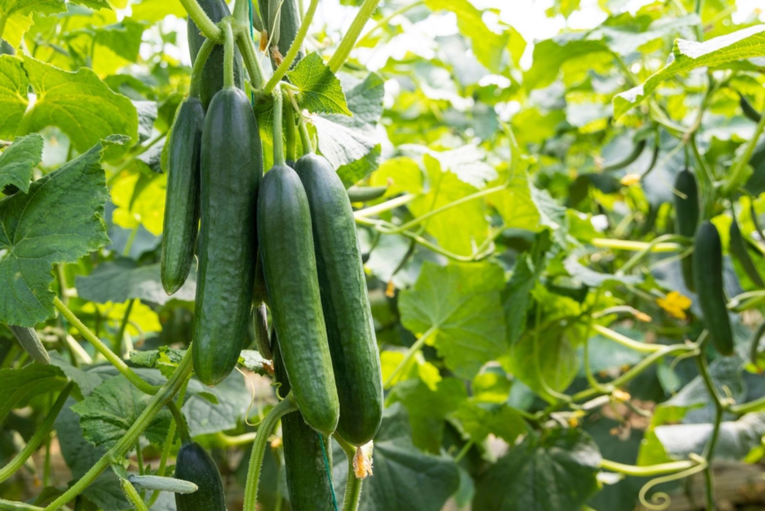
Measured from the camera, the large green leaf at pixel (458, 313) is 46.0 in away.
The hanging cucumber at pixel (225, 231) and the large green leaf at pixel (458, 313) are 22.7 in apart.
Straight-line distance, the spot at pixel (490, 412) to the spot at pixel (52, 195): 24.3 in.
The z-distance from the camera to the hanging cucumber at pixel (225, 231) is 24.5 in.
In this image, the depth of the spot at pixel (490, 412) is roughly 46.8 in.
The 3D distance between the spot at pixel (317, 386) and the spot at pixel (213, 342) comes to 2.5 in.
